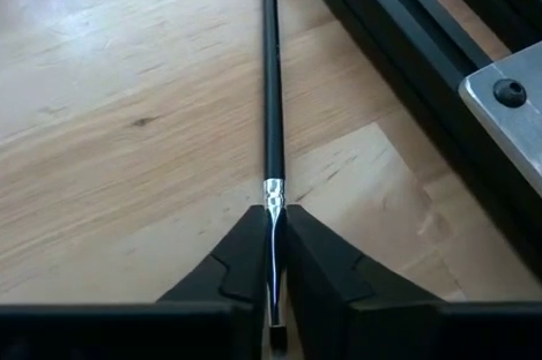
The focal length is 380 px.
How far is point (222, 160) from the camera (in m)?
0.125
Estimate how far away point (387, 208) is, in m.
0.116
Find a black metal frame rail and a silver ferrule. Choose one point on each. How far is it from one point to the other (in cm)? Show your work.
Black metal frame rail: pixel (416, 44), depth ≈ 11.8 cm
Silver ferrule: pixel (273, 184), depth ≈ 11.4 cm
Offset across the image ≈ 6.3 cm
Depth offset = 11.8 − 11.4 = 0.4 cm
Distance = √(offset across the image² + depth offset²) = √(6.3² + 0.4²) = 6.3 cm
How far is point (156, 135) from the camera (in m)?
0.128
